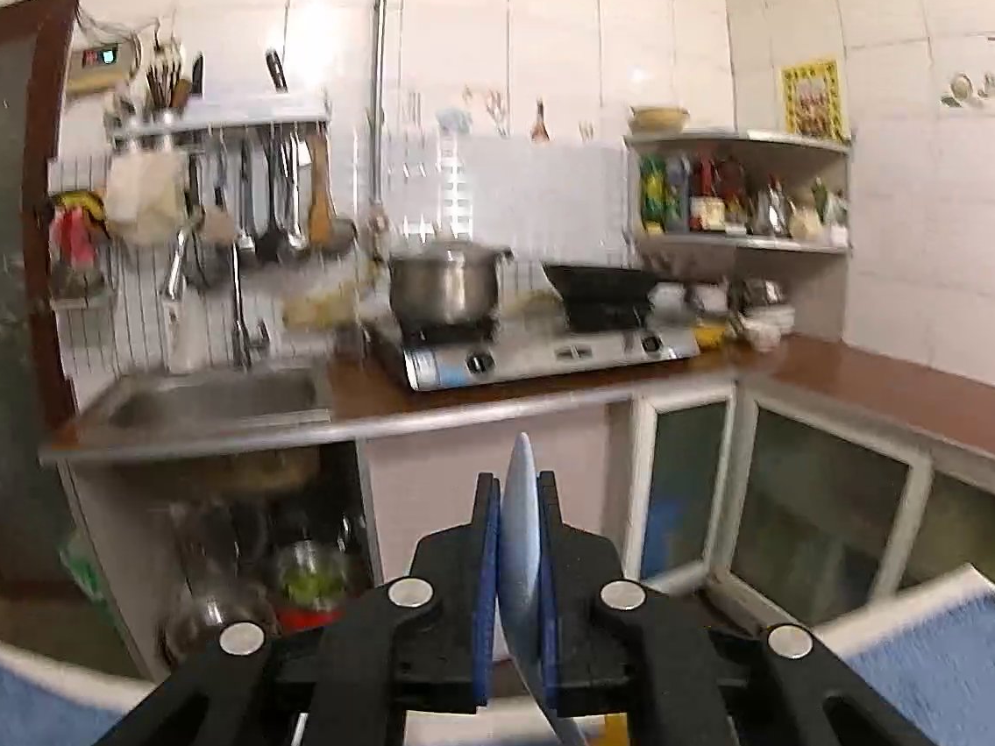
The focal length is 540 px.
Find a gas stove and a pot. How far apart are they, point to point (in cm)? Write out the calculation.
Gas stove: pixel (526, 346), depth ≈ 110.6 cm
Pot: pixel (444, 282), depth ≈ 111.7 cm
Gap across the image ≈ 21.7 cm
Depth gap = 111.7 - 110.6 = 1.1 cm
Total distance = √(gap across the image² + depth gap²) = √(21.7² + 1.1²) = 21.7 cm
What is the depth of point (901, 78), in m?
1.155
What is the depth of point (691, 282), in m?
1.724
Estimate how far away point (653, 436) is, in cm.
118.5
